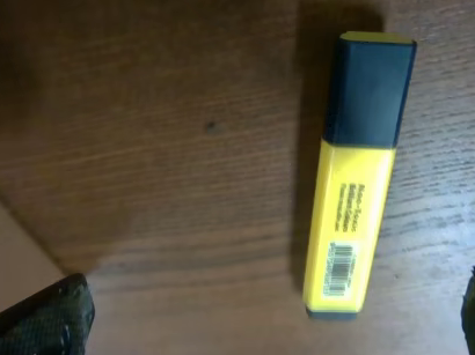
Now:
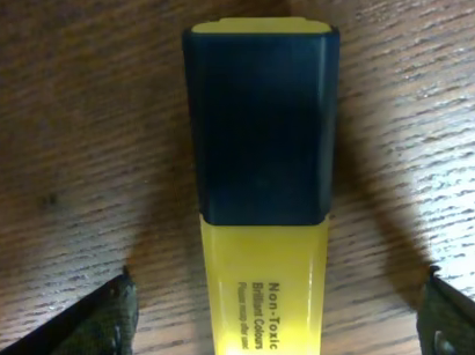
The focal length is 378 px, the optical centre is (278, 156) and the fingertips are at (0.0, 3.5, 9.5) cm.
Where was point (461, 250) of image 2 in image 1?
[458, 188]
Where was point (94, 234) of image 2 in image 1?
[235, 152]
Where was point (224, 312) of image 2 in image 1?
[327, 205]
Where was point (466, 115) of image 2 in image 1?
[474, 102]
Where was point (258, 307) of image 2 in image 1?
[350, 201]
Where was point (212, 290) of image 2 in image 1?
[321, 189]
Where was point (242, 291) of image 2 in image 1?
[343, 190]
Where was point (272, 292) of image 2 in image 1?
[360, 192]
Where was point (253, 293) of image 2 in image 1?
[349, 191]
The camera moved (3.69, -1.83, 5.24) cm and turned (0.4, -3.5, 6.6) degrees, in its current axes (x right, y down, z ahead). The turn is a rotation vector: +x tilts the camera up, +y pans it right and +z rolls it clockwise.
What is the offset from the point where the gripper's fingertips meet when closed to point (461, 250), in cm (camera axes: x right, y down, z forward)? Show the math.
In image 1: (458, 188)
Lens distortion: small
With the camera's turn undone = (458, 188) rotated by (-0.4, 3.5, -6.6) degrees = (490, 169)
Disparity in y = 169 − 250 = -81 px
Pixels from centre = 169 − 156 = 13 px
Depth = (focal length × move down − pixels from centre × move ahead) / disparity = (378 × (-1.83) − 13 × 5.24) / (-81) = (-691.74 − 68.12) / (-81) = -759.86 / (-81) = 9.4 cm
Right of the camera = (x − centre x) × depth / focal length = (461 − 278) × 9.4 / 378 = 4.6 cm
Down from the camera = (y − centre y) × depth / focal length = (250 − 156) × 9.4 / 378 = 2.3 cm
From the fingertips = (right, down, depth) − fingertips = (4.6, 2.3, 9.4) − (0.0, 3.5, 9.5) = (4.6, -1.2, -0.1) cm
Between the fingers? maybe
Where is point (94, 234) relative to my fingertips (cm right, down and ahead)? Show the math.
In image 1: (235, 152)
Lens distortion: small
With the camera's turn undone = (235, 152) rotated by (-0.4, 3.5, -6.6) degrees = (258, 158)
Disparity in x = 258 − 94 = 164 px
Pixels from centre = 258 − 278 = -20 px
Depth = (focal length × move right − pixels from centre × move ahead) / disparity = (378 × 3.69 − (-20) × 5.24) / 164 = (1394.82 − (-104.8)) / 164 = 1499.62 / 164 = 9.1 cm
Right of the camera = (x − centre x) × depth / focal length = (94 − 278) × 9.1 / 378 = -4.4 cm
Down from the camera = (y − centre y) × depth / focal length = (234 − 156) × 9.1 / 378 = 1.9 cm
From the fingertips = (right, down, depth) − fingertips = (-4.4, 1.9, 9.1) − (0.0, 3.5, 9.5) = (-4.4, -1.6, -0.4) cm
Between the fingers? maybe
